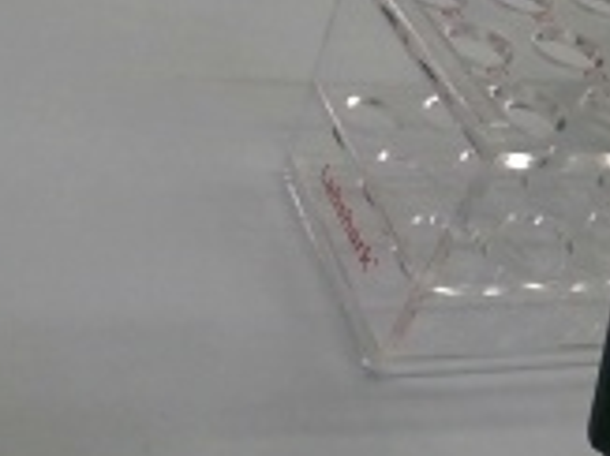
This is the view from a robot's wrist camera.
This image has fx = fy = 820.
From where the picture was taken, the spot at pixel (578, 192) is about 7.9in away.
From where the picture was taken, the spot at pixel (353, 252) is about 8.6in away.
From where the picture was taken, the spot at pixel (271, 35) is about 12.6in away.
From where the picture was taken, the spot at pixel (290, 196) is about 10.0in away.
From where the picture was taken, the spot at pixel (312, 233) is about 9.4in away.
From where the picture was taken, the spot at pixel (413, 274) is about 7.5in away.
